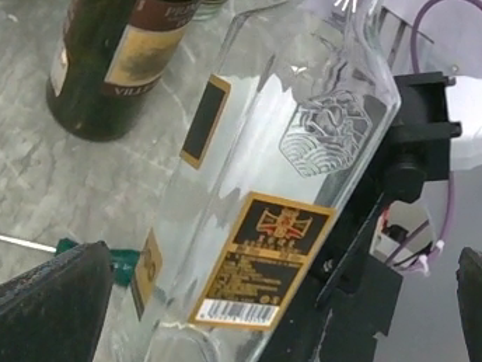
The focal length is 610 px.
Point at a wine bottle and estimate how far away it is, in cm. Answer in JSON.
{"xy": [297, 107], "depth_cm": 23.5}
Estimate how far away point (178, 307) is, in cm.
27.1
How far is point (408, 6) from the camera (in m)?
0.76
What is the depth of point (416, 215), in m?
0.62
